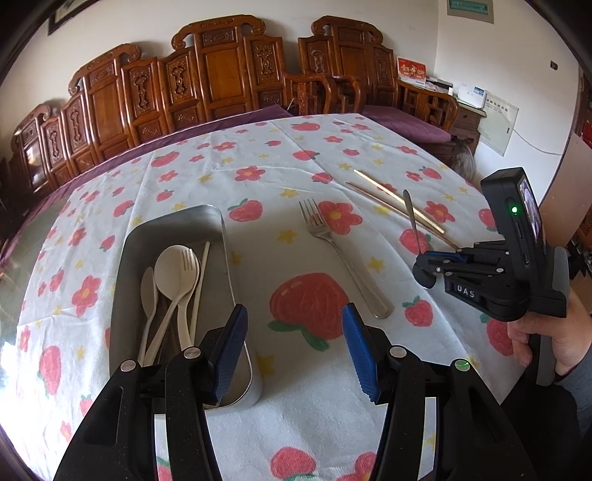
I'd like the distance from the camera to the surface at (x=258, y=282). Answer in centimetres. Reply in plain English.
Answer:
The surface at (x=258, y=282) sits 23.7 cm from the camera.
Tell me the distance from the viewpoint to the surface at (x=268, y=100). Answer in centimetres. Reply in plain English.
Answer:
The distance from the camera to the surface at (x=268, y=100) is 106.9 cm.
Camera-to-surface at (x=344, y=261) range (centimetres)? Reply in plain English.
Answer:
The estimated depth of the surface at (x=344, y=261) from the camera is 25.3 cm.
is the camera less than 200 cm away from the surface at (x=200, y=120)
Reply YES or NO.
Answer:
YES
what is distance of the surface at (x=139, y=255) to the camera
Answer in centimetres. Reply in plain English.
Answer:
The distance between the lens and the surface at (x=139, y=255) is 22.7 cm.
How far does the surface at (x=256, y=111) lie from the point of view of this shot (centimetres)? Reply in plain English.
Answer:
Looking through the camera, the surface at (x=256, y=111) is about 103.6 cm away.
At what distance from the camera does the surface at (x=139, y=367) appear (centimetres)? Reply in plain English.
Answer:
From the viewpoint of this photo, the surface at (x=139, y=367) is 6.3 cm away.
